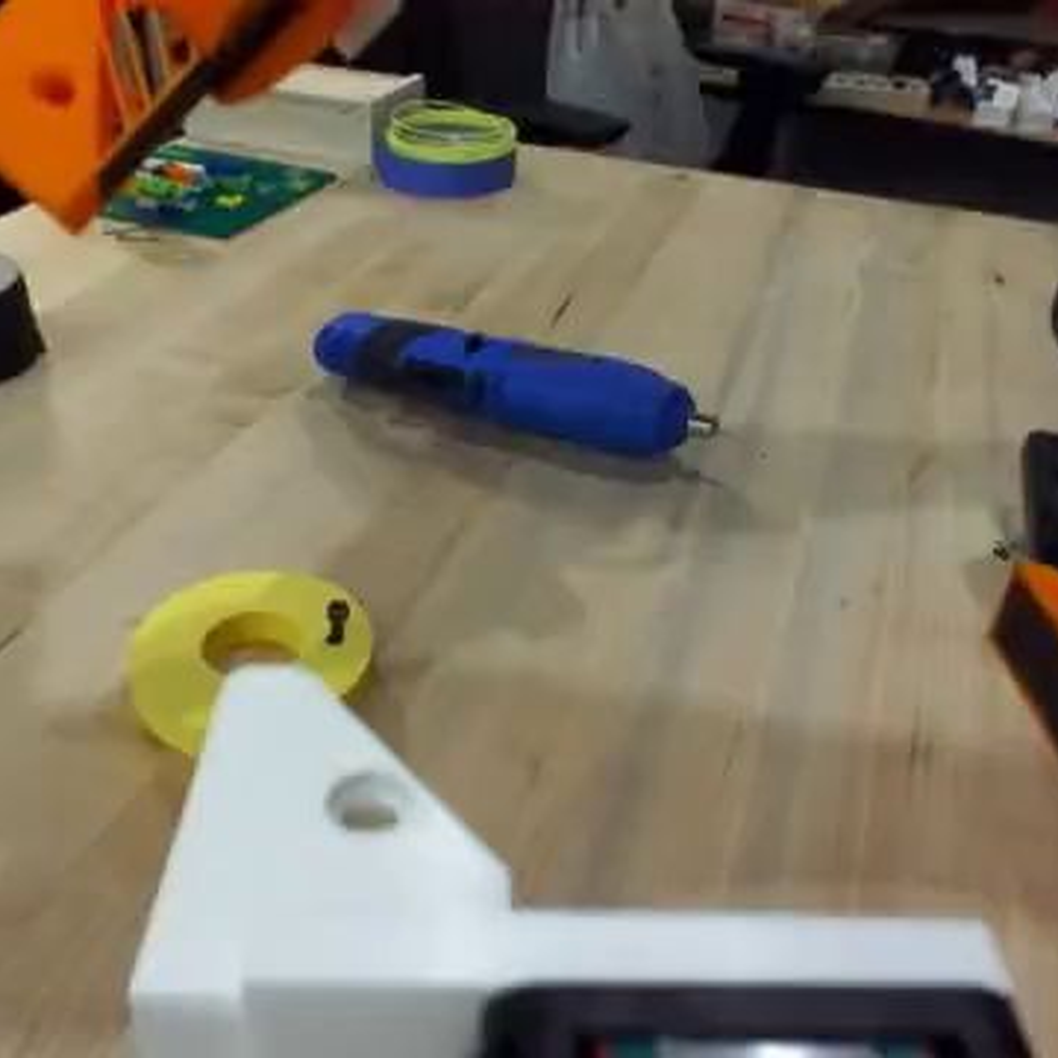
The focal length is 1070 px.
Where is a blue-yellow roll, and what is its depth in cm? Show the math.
Pixel: (439, 136)
Endpoints: (371, 149), (518, 149)
Apparent size = 518 - 371 = 147 px
Real size ≈ 12.0 cm
Distance from the camera = focal length · real size / apparent size = 1070 · 12.0 / 147 = 87.3 cm
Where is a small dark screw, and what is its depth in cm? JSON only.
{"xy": [339, 621], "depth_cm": 39.8}
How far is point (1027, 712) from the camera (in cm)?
40.8
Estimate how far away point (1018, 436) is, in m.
0.58
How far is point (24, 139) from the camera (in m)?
0.23
